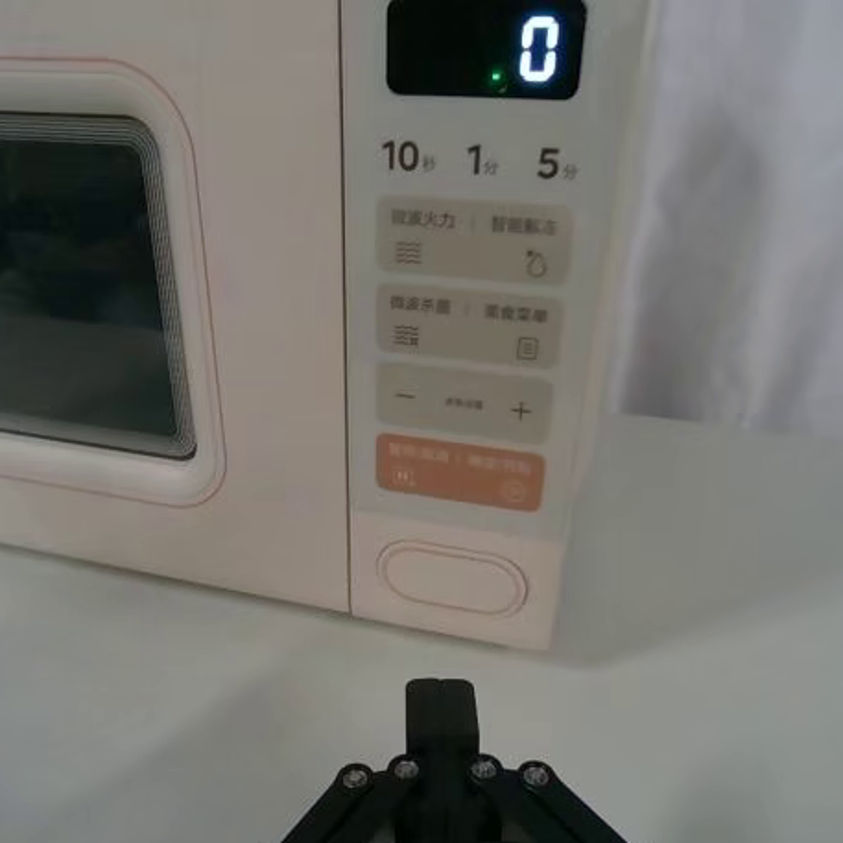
> How long is the button seen at 427,572, as best you can tell?
2.2in
